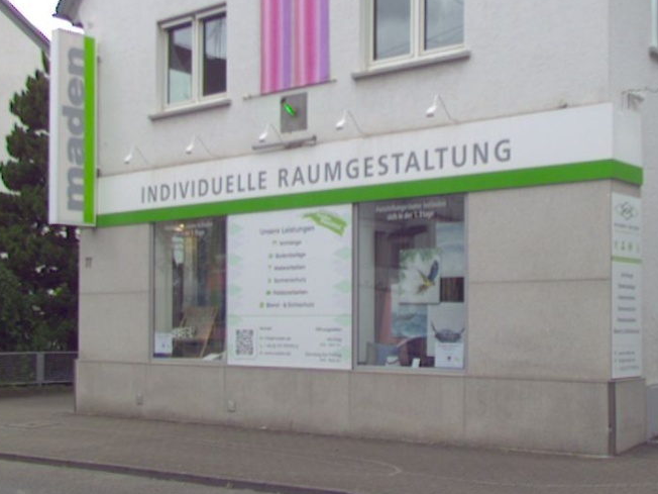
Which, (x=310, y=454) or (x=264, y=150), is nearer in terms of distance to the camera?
(x=310, y=454)

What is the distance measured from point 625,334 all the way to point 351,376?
3706 mm

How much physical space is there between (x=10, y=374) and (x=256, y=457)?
36.4ft

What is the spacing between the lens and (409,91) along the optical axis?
42.5ft

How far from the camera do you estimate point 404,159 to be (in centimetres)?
1281

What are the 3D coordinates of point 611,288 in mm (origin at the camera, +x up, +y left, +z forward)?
(-447, -3097, 11014)

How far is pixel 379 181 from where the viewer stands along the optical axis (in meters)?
13.1

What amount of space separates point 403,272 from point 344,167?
3.05m

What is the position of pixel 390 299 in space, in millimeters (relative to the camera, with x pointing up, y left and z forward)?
(-802, -961, 15623)

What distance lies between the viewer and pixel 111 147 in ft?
55.4

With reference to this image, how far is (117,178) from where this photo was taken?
16611mm

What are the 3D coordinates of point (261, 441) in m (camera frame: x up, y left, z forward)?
(-2.49, 0.88, 13.15)

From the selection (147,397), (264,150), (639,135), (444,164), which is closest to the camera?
(639,135)

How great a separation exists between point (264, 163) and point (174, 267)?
299 centimetres

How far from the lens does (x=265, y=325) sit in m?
14.3

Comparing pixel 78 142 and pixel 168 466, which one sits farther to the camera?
pixel 78 142

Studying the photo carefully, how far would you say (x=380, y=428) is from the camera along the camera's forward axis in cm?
1278

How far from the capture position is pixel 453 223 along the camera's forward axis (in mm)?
12846

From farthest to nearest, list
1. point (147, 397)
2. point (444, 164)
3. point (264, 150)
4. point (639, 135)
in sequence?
point (147, 397) > point (264, 150) > point (444, 164) > point (639, 135)

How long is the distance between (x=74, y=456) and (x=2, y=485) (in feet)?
5.96

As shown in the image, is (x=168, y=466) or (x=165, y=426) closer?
(x=168, y=466)

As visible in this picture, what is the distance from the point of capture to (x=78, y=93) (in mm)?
16783

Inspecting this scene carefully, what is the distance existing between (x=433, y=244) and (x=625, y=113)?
11.7ft
